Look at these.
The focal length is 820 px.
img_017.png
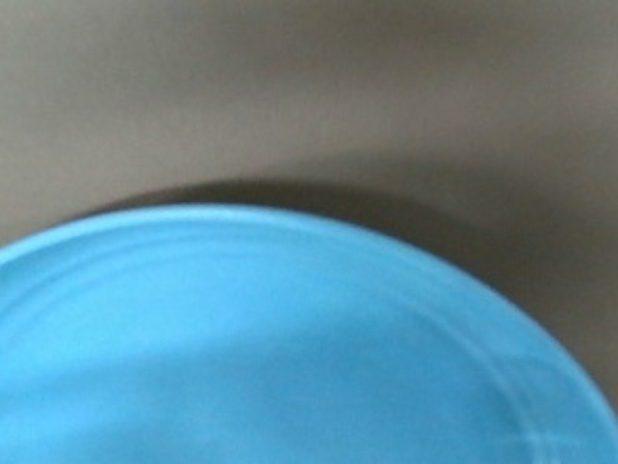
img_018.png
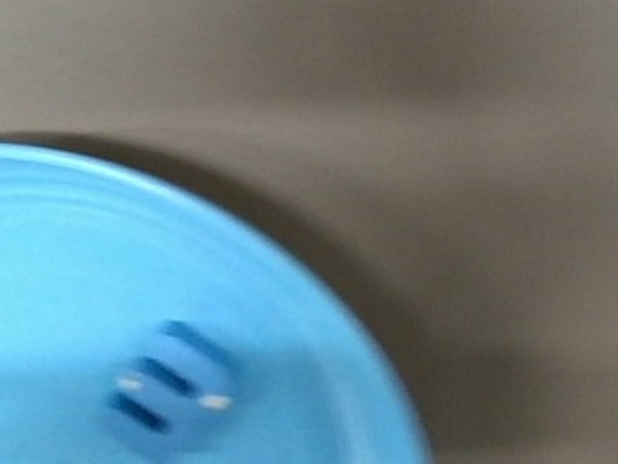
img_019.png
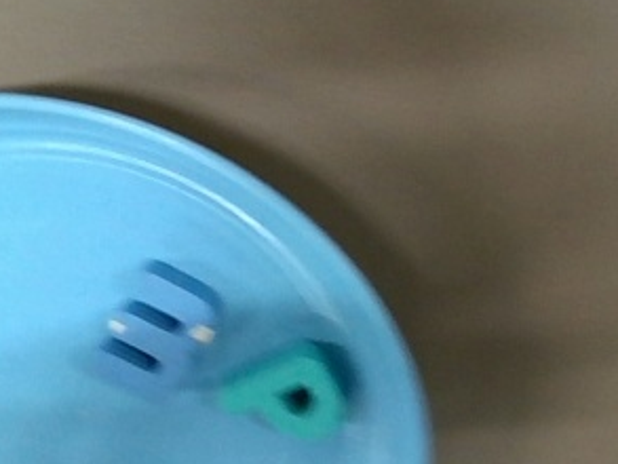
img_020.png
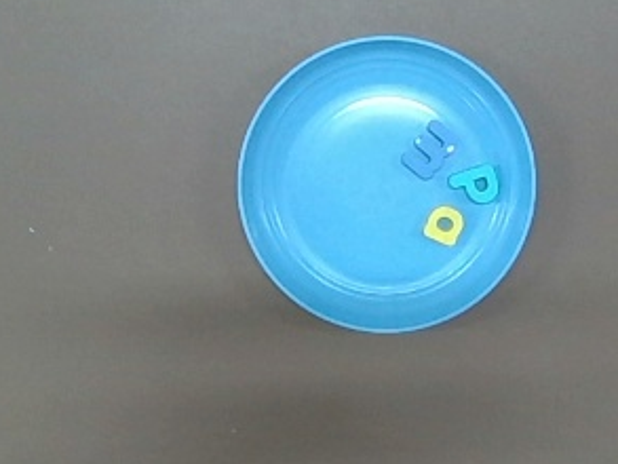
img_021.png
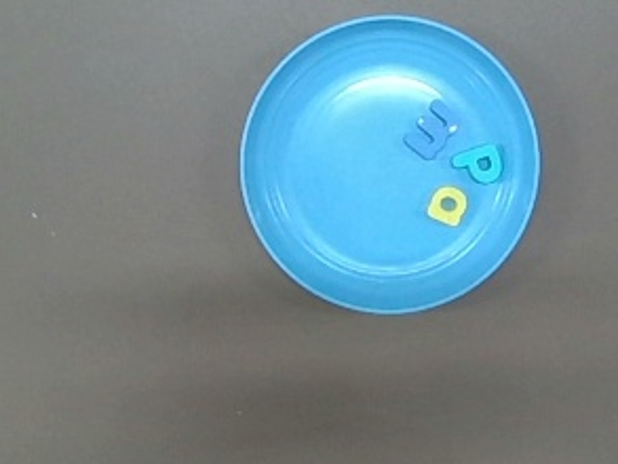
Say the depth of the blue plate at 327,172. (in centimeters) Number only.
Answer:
55.8
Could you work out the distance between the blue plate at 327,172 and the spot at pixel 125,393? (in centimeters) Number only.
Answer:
21.9
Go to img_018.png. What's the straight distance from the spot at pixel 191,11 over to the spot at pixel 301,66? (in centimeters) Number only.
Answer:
2.7
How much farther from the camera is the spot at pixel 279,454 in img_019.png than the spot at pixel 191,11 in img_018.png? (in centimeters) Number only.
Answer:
4.6
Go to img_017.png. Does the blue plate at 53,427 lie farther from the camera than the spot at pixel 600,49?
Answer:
yes
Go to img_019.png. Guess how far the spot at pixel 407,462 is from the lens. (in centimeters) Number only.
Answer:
21.3
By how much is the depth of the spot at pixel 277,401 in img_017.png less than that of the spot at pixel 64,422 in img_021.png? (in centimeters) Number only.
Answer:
40.5
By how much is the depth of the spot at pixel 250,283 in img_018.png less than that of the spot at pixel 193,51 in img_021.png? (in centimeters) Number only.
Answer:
36.0
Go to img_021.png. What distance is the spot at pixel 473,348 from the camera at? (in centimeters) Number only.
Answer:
57.9
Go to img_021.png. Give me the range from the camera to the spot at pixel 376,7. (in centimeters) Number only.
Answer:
54.6
